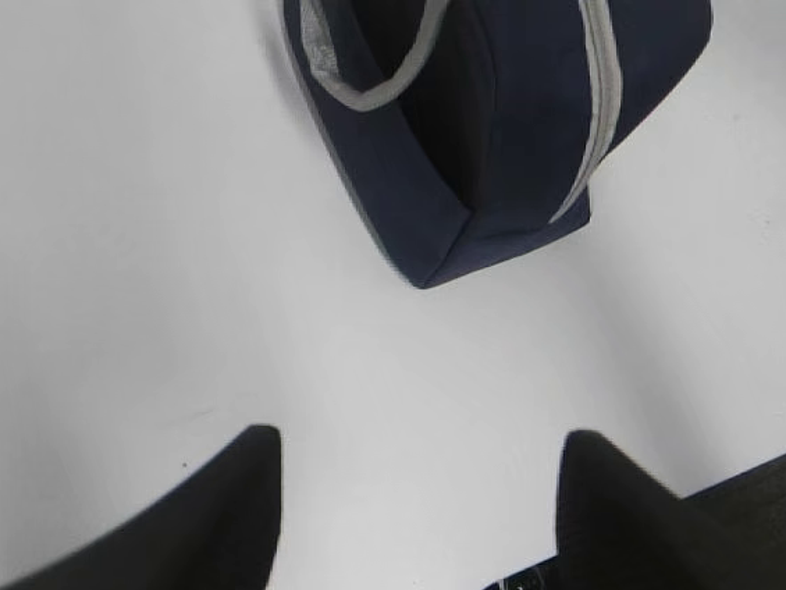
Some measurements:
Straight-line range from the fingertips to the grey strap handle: 33.2 centimetres.
